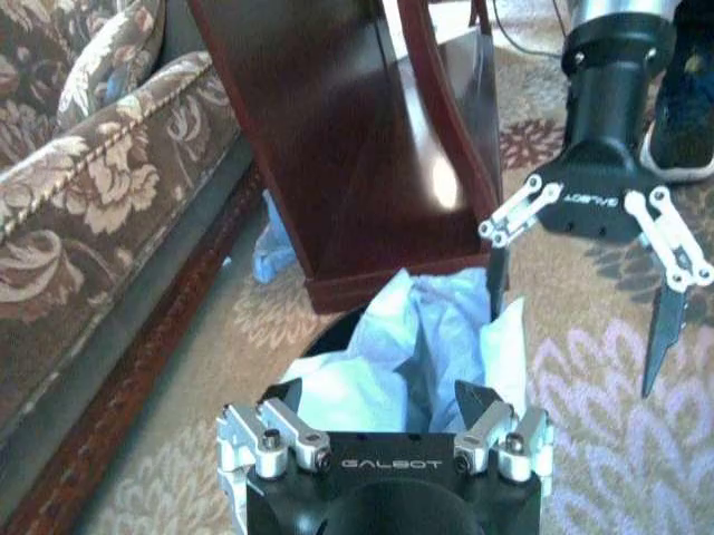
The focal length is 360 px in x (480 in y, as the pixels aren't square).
Operator: How much distance lies between pixel <544, 126> and pixel <494, 430>, point to point?
[A] 109.3 centimeters
[B] 234.4 centimeters
Robot: A
Operator: Do you think pixel <540, 100> or pixel <494, 430> is closer to the camera?
[A] pixel <540, 100>
[B] pixel <494, 430>
Robot: B
Operator: the depth at pixel <531, 274>?
[A] 43.8 centimeters
[B] 72.7 centimeters
Robot: B
Operator: What is the distance between the camera and pixel <339, 172>?
[A] 54.6 centimeters
[B] 102.2 centimeters
Robot: B
Operator: If I'm looking through this camera, how far away is pixel <544, 126>?
[A] 216.3 centimeters
[B] 51.0 centimeters
[C] 445.3 centimeters
[D] 105.0 centimeters
Robot: D
